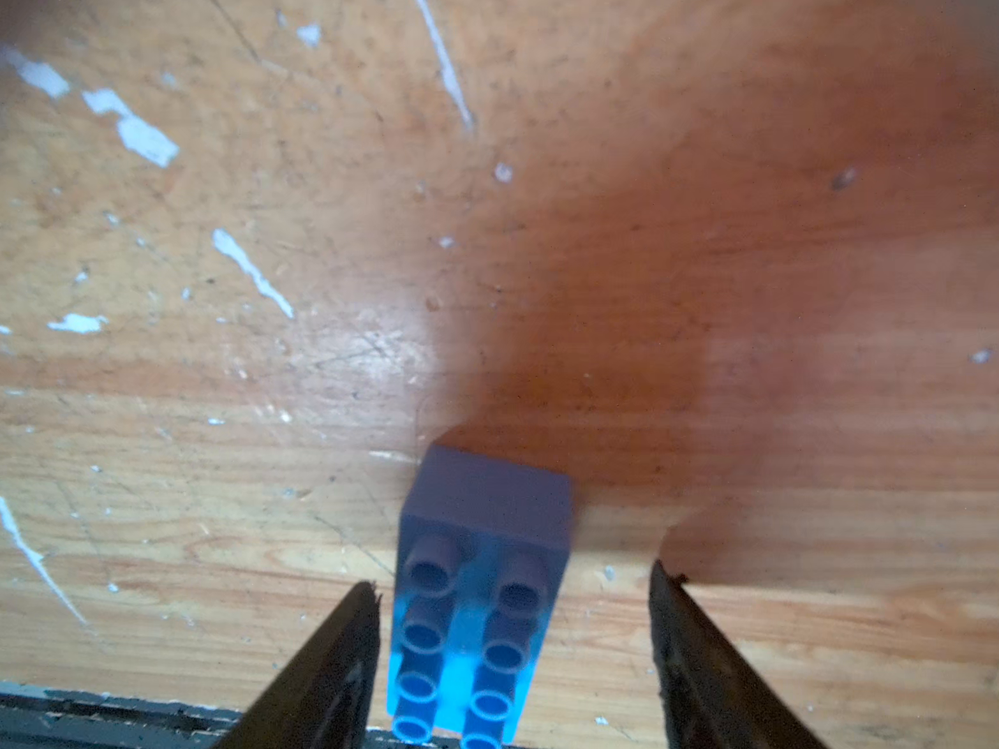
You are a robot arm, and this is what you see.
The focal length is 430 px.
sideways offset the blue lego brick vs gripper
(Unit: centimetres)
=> 0.7 cm to the left
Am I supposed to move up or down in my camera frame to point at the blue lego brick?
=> up
